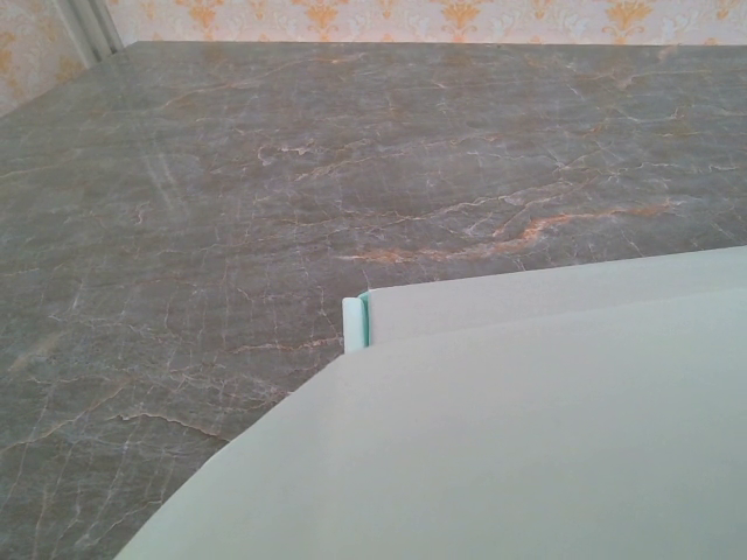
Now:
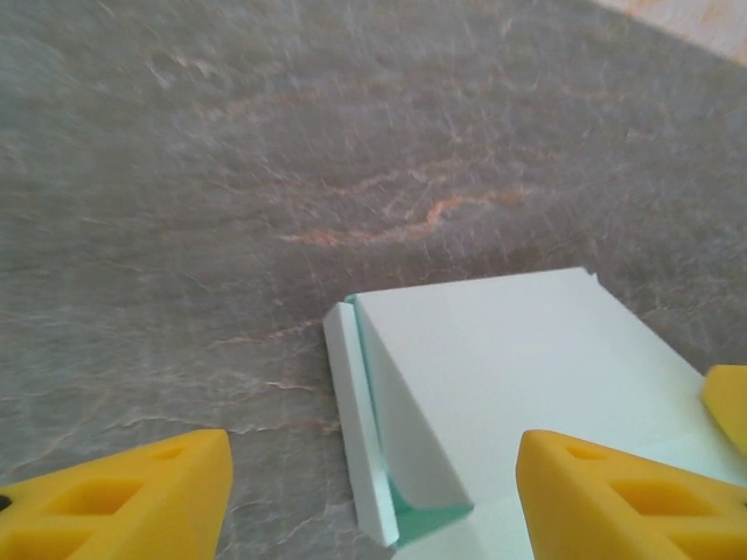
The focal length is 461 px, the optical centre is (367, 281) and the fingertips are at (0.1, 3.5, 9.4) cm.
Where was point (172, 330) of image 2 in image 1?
[204, 335]
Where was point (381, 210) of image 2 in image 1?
[461, 231]
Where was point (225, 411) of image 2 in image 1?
[231, 418]
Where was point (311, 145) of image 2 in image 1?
[388, 187]
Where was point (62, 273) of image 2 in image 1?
[133, 287]
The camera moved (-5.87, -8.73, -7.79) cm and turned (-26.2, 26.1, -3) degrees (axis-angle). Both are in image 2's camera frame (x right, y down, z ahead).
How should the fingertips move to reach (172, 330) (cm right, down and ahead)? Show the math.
Same point in image 1: (204, 335)
Lens distortion: small
Corrected for the turn = (204, 335) rotated by (26.2, -26.1, 3) degrees = (-130, 72)
Parallax in x = -130 - 172 = -302 px
Pixels from centre = -130 - 367 = -497 px
Depth = (focal length * move right - pixels from centre * move ahead) / parallax = (461 * (-5.87) - (-497) * (-7.79)) / (-302) = (-2706.07 - 3871.63) / (-302) = -6577.7 / (-302) = 21.8 cm
Right of the camera = (x - centre x) * depth / focal length = (172 - 367) * 21.8 / 461 = -9.2 cm
Down from the camera = (y - centre y) * depth / focal length = (330 - 281) * 21.8 / 461 = 2.3 cm
Offset = (right, down, depth) - fingertips = (-9.2, 2.3, 21.8) - (0.1, 3.5, 9.4) = (-9.3, -1.2, 12.4) cm
If I closed now, would that point be between the fingertips? no
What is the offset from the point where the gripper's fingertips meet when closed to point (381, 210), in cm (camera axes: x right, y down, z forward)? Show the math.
Same point in image 1: (461, 231)
Lens distortion: small
Corrected for the turn = (461, 231) rotated by (26.2, -26.1, 3) degrees = (250, -17)
Parallax in y = -17 - 210 = -227 px
Pixels from centre = -17 - 281 = -298 px
Depth = (focal length * move down - pixels from centre * move ahead) / parallax = (461 * (-8.73) - (-298) * (-7.79)) / (-227) = (-4024.53 - 2321.42) / (-227) = -6345.95 / (-227) = 28.0 cm
Right of the camera = (x - centre x) * depth / focal length = (381 - 367) * 28.0 / 461 = 0.9 cm
Down from the camera = (y - centre y) * depth / focal length = (210 - 281) * 28.0 / 461 = -4.3 cm
Offset = (right, down, depth) - fingertips = (0.9, -4.3, 28.0) - (0.1, 3.5, 9.4) = (0.8, -7.8, 18.6) cm
If I closed now, would that point be between the fingertips? no
